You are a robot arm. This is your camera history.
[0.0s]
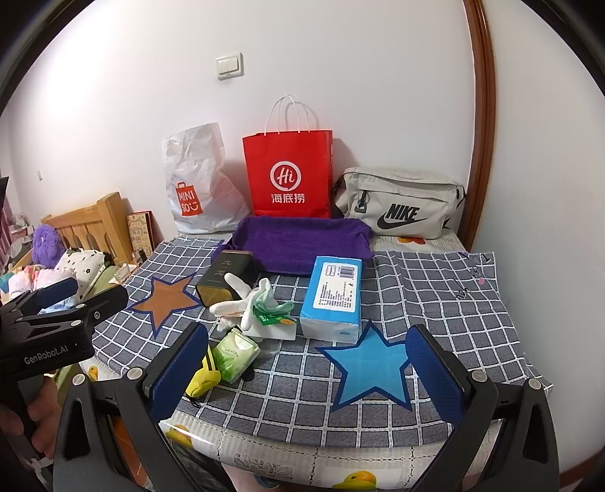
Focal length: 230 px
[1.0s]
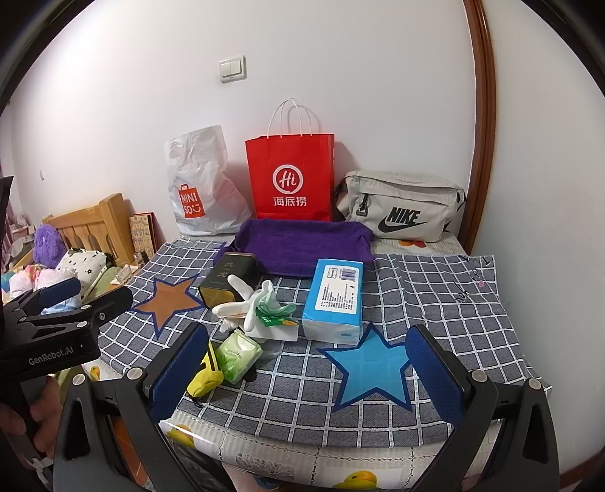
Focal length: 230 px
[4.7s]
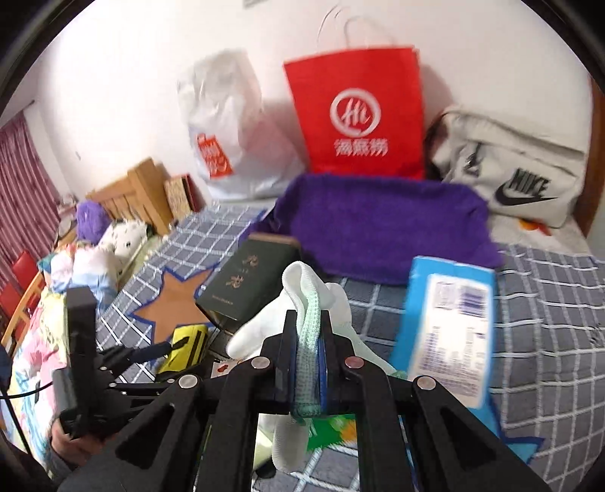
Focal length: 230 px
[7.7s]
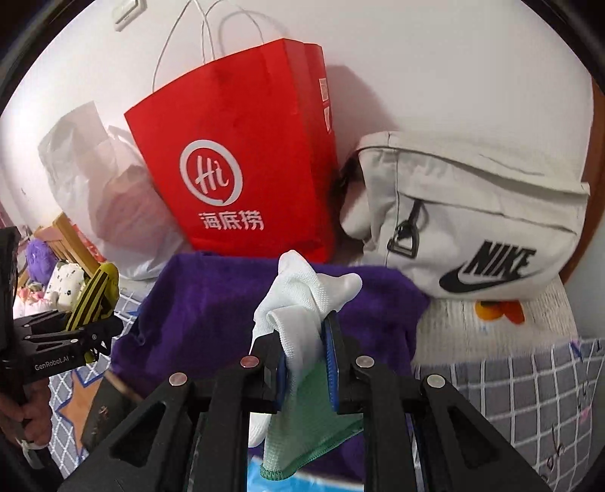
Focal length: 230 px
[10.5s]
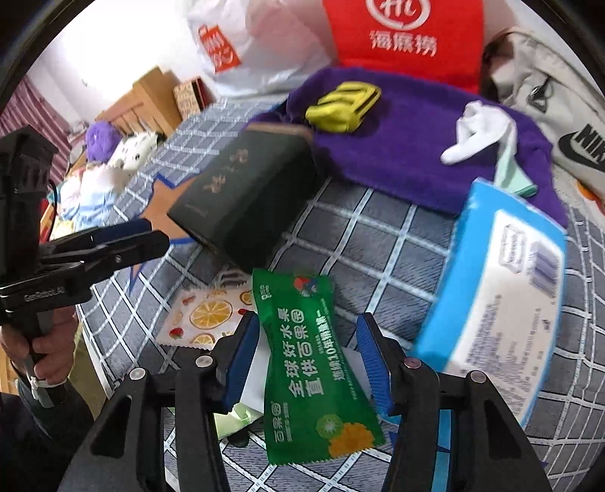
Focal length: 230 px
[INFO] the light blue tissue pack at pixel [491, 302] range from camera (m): 0.088
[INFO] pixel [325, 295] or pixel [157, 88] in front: pixel [325, 295]
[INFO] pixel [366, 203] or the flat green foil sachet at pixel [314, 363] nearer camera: flat green foil sachet at pixel [314, 363]
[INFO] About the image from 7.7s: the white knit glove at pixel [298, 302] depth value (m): 0.112
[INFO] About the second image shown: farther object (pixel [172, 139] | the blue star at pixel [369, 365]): pixel [172, 139]
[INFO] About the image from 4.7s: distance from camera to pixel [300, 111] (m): 0.372
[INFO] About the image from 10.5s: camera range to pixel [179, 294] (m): 0.201
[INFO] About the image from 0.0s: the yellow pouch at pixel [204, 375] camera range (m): 0.263
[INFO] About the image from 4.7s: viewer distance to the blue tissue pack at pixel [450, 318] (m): 0.161
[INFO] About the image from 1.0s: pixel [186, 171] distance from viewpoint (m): 0.542
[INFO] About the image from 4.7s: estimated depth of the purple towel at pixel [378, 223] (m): 0.349
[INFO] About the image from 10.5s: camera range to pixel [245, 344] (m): 0.090
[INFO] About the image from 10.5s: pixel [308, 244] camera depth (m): 0.193
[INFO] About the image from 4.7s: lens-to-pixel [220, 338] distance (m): 0.263
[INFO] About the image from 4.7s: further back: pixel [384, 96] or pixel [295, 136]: pixel [295, 136]
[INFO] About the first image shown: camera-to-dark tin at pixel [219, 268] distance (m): 0.430
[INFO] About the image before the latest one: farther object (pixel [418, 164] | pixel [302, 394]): pixel [418, 164]
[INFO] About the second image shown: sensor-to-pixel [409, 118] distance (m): 0.565
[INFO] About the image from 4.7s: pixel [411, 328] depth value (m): 0.168
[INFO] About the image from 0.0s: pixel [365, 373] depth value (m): 0.303
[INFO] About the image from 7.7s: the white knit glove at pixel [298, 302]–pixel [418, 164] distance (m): 0.165
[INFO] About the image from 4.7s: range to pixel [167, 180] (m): 0.798
